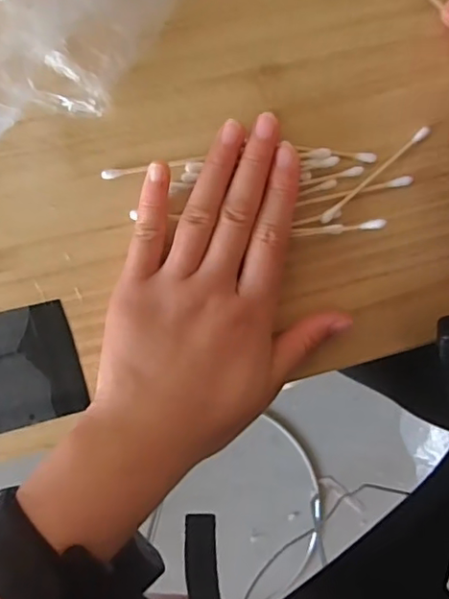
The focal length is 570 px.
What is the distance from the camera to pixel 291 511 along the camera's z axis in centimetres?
86.7

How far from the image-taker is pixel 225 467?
34.56 inches

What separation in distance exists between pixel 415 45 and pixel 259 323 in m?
0.16

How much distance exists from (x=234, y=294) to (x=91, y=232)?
0.08m

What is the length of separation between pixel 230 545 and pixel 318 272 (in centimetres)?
70.3

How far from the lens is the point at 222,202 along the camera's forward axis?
27.6 cm

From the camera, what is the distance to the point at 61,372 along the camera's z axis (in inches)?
12.00

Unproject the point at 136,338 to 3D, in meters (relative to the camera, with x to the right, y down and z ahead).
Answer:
(-0.041, 0.018, 0.275)

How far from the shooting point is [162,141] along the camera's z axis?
0.29 m

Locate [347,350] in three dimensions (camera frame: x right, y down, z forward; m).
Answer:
(0.066, 0.027, 0.301)

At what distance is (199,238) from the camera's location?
27.4 centimetres

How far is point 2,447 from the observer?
1.030 feet

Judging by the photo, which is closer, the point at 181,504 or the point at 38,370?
the point at 38,370

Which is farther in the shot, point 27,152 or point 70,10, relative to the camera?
point 27,152

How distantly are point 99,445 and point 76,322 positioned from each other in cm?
7.1

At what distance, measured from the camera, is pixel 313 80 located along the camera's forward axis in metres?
0.28

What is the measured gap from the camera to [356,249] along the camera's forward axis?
0.964ft

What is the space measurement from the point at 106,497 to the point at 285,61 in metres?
0.22

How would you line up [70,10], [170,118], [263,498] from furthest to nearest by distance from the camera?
[263,498]
[170,118]
[70,10]

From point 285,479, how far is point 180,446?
643mm

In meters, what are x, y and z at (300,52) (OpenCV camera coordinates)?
(0.038, -0.122, 0.279)

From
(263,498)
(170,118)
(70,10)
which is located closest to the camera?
(70,10)

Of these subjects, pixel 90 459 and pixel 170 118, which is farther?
pixel 170 118
